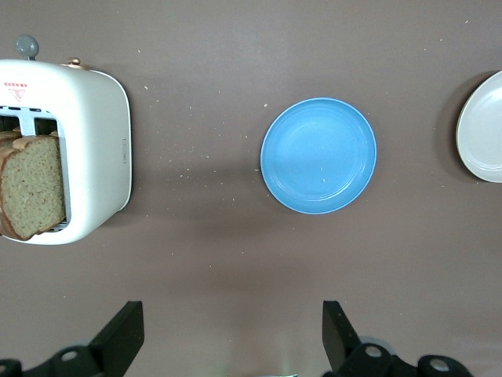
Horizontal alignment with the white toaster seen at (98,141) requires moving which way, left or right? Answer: Left.
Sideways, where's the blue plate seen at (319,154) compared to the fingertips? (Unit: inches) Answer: Right 4.9in.
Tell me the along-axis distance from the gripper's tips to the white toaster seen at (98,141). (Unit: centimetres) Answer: Approx. 23.1cm.
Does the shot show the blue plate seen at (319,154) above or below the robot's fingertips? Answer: Above.
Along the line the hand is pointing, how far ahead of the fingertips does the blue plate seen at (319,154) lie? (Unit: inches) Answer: Approx. 14.8in.
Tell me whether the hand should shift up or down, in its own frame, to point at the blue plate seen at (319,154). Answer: Up.
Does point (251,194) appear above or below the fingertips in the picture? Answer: Above.
